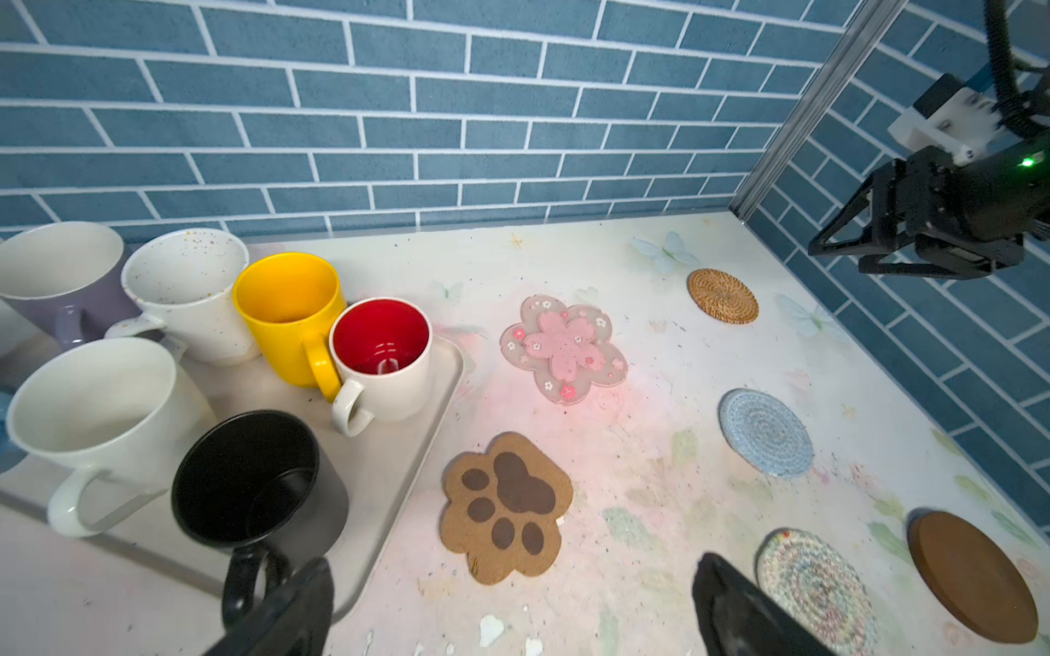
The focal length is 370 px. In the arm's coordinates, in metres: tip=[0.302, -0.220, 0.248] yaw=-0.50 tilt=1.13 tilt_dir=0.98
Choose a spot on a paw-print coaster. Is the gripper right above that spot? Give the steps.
Paw-print coaster: pixel (508, 490)
Spot straight below the gripper: (452, 619)
Offset right in the image ~ 0.043 m
Offset up in the image ~ 0.093 m
Image right, in the arm's axes = (cos(yaw), sin(yaw)) = (cos(-0.50), sin(-0.50)) = (0.878, -0.479)
Image up, in the arm's axes = (-sin(yaw), cos(yaw)) = (0.479, 0.878)
Move = offset right * image right + offset up * image up = 0.043 * (0.878, -0.479) + 0.093 * (0.479, 0.878) = (0.082, 0.061) m
Target = tip + move = (0.302, -0.220) + (0.082, 0.061) = (0.384, -0.159) m
Distance to move = sqrt(0.082**2 + 0.061**2) = 0.102 m
Lined up (within 0.02 m)? 0.102 >= 0.02, so no
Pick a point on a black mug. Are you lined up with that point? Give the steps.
Black mug: pixel (260, 502)
Spot straight below the gripper: (452, 619)
Offset right in the image ~ -0.163 m
Offset up in the image ~ 0.074 m
Image right, in the arm's axes = (cos(yaw), sin(yaw)) = (cos(-0.50), sin(-0.50)) = (0.878, -0.479)
Image up, in the arm's axes = (-sin(yaw), cos(yaw)) = (0.479, 0.878)
Move = offset right * image right + offset up * image up = -0.163 * (0.878, -0.479) + 0.074 * (0.479, 0.878) = (-0.108, 0.143) m
Target = tip + move = (0.302, -0.220) + (-0.108, 0.143) = (0.194, -0.077) m
Distance to move = sqrt((-0.108)**2 + 0.143**2) = 0.179 m
Lined up (within 0.02 m)? 0.179 >= 0.02, so no
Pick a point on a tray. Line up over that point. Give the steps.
Tray: pixel (377, 461)
Spot straight below the gripper: (452, 619)
Offset right in the image ~ -0.079 m
Offset up in the image ~ 0.112 m
Image right, in the arm's axes = (cos(yaw), sin(yaw)) = (cos(-0.50), sin(-0.50)) = (0.878, -0.479)
Image up, in the arm's axes = (-sin(yaw), cos(yaw)) = (0.479, 0.878)
Move = offset right * image right + offset up * image up = -0.079 * (0.878, -0.479) + 0.112 * (0.479, 0.878) = (-0.016, 0.136) m
Target = tip + move = (0.302, -0.220) + (-0.016, 0.136) = (0.286, -0.084) m
Distance to move = sqrt((-0.016)**2 + 0.136**2) = 0.137 m
Lined up to begin with (within 0.02 m)? 0.137 >= 0.02, so no
